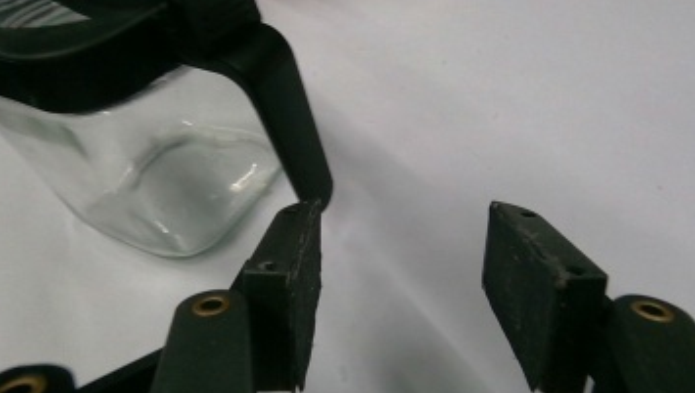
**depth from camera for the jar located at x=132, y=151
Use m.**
Looking through the camera, the jar located at x=132, y=151 is about 0.196 meters away.

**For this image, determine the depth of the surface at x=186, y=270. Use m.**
The surface at x=186, y=270 is at a depth of 0.149 meters.

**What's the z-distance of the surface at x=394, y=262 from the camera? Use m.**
By my estimate, the surface at x=394, y=262 is 0.141 meters from the camera.

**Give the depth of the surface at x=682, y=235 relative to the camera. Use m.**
The surface at x=682, y=235 appears at a camera distance of 0.132 meters.

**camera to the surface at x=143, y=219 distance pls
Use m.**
Seen from the camera, the surface at x=143, y=219 lies at a depth of 0.166 meters.

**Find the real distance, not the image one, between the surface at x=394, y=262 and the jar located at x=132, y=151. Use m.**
In the real scene, the surface at x=394, y=262 and the jar located at x=132, y=151 are separated by 0.133 meters, point to point.

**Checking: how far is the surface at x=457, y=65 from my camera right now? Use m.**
The surface at x=457, y=65 has a depth from the camera of 0.213 meters.

